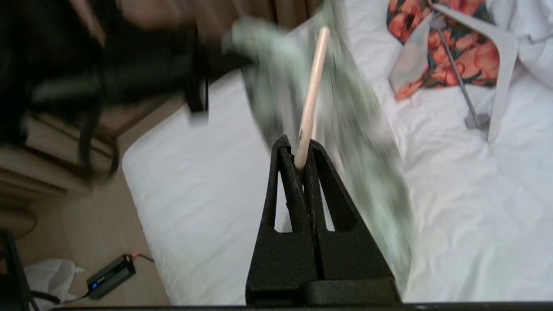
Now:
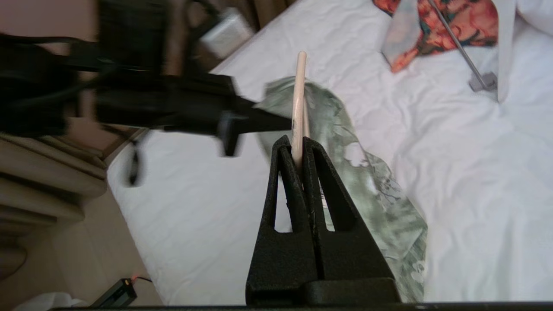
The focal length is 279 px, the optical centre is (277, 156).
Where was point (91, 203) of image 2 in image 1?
[100, 180]
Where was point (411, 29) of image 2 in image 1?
[419, 61]
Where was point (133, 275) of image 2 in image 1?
[134, 252]
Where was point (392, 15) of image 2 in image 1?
[403, 44]
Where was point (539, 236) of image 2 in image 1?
[502, 269]
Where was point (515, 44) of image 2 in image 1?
[512, 89]
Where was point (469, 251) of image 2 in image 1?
[439, 275]
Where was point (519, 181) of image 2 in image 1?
[493, 218]
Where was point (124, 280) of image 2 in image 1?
[125, 256]
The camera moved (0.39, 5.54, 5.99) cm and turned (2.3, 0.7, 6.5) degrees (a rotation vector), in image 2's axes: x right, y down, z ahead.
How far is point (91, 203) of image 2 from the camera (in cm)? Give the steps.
Same point in image 1: (100, 180)
Lens distortion: small
Corrected for the turn = (100, 180) rotated by (-2.3, -0.7, -6.5) degrees = (99, 212)
Disparity in y = 212 − 203 = 9 px, too small to triangulate
Estimated depth ≈ 155.7 cm
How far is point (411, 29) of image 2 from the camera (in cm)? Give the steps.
Same point in image 1: (419, 61)
Lens distortion: small
Corrected for the turn = (419, 61) rotated by (-2.3, -0.7, -6.5) degrees = (402, 59)
Disparity in y = 59 − 29 = 30 px
Pixels from centre = 59 − 156 = -97 px
Depth = (focal length × move down − pixels from centre × move ahead) ÷ disparity = (279 × 5.54 − (-97) × 5.99) ÷ 30 = (1545.66 − (-581.03)) ÷ 30 = 2126.69 ÷ 30 = 70.9 cm
